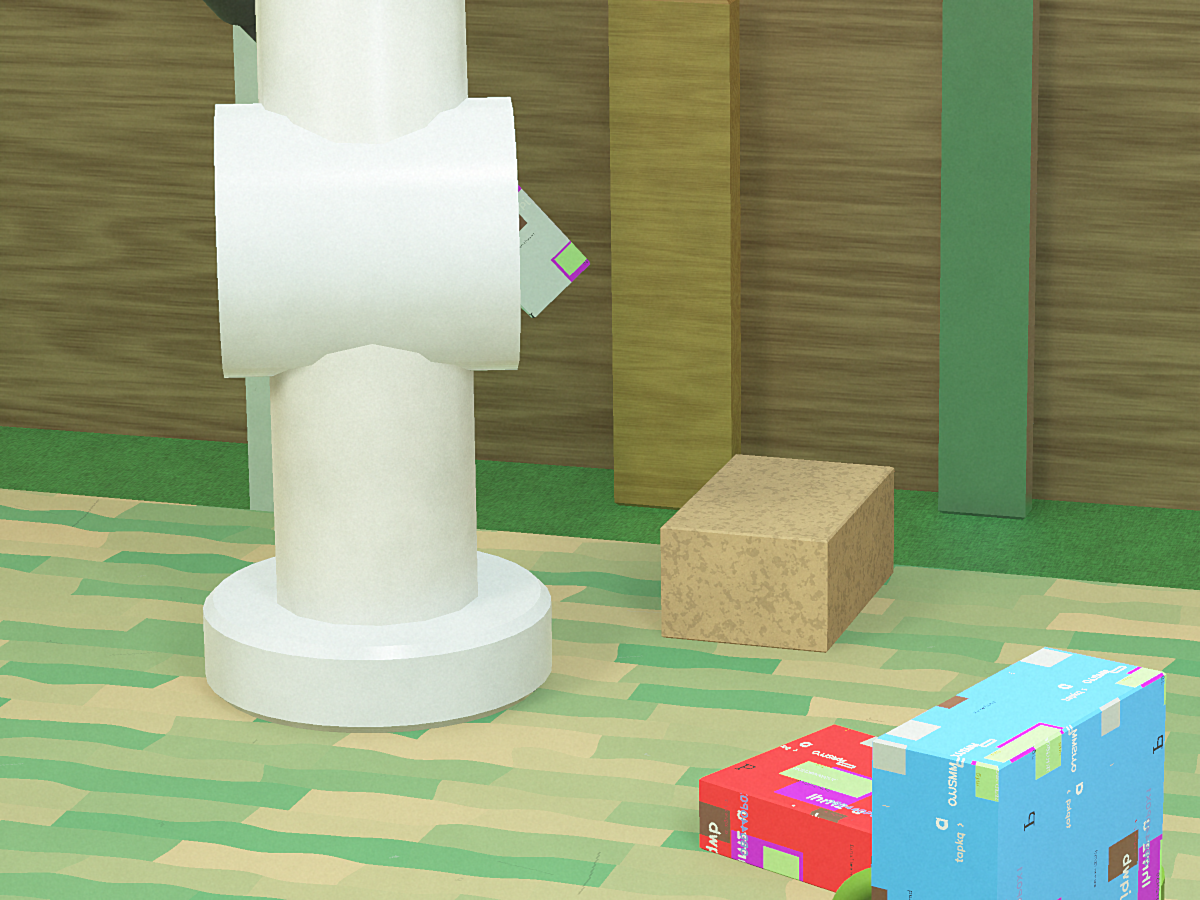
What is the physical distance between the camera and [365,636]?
1759mm

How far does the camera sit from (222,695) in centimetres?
178.6

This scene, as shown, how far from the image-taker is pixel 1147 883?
1.289m

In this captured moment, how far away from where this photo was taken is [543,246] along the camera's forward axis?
2.213 metres

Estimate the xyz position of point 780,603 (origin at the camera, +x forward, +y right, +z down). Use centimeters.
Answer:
(183.9, 7.2, 6.1)

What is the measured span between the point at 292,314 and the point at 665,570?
8.44 inches

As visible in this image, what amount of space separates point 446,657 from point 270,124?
21.3 cm

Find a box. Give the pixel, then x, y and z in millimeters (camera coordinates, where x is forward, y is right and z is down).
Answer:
[777, 553], at (1834, 71, 41)

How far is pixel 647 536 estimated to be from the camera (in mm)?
4690

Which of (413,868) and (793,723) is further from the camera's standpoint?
(793,723)

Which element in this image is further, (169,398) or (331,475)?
(169,398)

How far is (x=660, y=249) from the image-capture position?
15.404ft

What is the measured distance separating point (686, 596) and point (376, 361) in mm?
187

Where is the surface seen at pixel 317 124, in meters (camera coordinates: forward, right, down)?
(1.732, -0.107, -0.123)

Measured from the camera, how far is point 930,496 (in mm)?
4809

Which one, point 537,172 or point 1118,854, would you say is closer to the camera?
point 1118,854

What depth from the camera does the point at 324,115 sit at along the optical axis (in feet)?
5.679

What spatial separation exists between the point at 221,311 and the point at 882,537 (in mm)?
333
